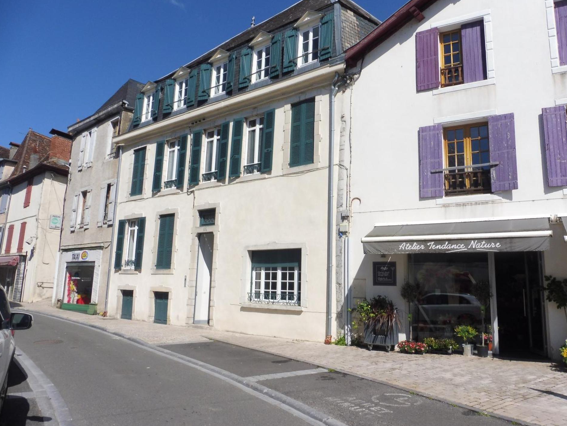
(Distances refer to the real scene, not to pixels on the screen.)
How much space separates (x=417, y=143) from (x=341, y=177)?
2069 mm

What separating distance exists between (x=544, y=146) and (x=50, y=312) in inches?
764

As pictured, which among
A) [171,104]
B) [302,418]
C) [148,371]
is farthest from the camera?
[171,104]

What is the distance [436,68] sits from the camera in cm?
1098

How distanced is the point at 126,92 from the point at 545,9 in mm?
17845

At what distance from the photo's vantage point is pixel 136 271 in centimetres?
1756

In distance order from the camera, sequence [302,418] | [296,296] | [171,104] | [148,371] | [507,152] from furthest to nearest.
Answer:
1. [171,104]
2. [296,296]
3. [507,152]
4. [148,371]
5. [302,418]

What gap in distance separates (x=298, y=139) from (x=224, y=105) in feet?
10.9

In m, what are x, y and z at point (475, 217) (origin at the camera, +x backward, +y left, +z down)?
(-9.92, -4.06, 0.10)

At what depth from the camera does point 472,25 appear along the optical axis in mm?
10769

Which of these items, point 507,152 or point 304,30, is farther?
point 304,30

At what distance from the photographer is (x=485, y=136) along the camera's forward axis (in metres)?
10.4

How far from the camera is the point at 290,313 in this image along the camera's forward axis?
1241 cm

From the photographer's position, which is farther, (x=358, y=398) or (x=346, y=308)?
(x=346, y=308)

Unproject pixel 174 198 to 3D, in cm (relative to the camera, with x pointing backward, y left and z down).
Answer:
(-1666, 385, -53)

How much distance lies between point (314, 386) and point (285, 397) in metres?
0.81

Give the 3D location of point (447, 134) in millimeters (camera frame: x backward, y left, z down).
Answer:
(-10847, -3789, -1813)

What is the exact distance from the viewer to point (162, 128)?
17.4 metres

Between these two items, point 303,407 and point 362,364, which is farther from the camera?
point 362,364

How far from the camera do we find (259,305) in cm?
1316

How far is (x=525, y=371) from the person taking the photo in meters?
8.12

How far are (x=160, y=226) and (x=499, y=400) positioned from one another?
1305 cm

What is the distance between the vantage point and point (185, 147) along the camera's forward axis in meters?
16.6
